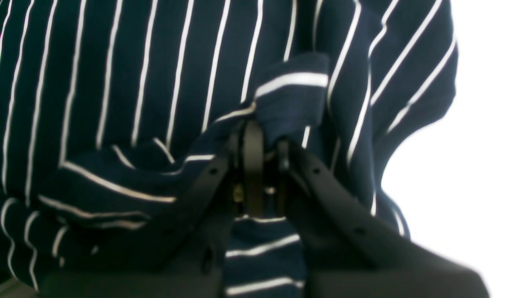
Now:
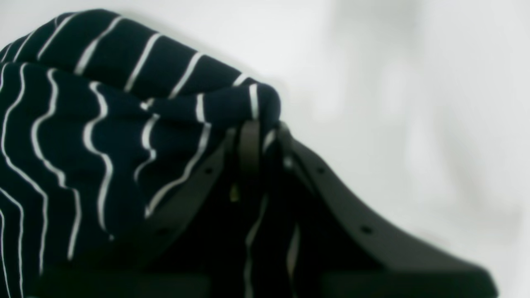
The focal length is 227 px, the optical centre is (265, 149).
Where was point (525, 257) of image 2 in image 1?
[478, 44]
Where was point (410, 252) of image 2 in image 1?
on the gripper
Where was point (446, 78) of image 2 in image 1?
out of view
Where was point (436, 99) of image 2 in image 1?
out of view
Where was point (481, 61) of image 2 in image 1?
out of view
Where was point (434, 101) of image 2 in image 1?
out of view
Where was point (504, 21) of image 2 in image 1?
out of view
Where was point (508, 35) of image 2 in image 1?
out of view
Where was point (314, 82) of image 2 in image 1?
out of view
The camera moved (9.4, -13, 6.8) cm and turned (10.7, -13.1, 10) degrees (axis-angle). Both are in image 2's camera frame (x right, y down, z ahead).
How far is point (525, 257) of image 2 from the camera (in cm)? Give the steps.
Match in image 1: (478, 44)
Lens distortion: too large to triangulate
Depth ≈ 8.8 cm
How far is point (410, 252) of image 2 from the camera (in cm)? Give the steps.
Match in image 1: it moves with the camera, so can't triangulate
Depth ≈ 5.1 cm
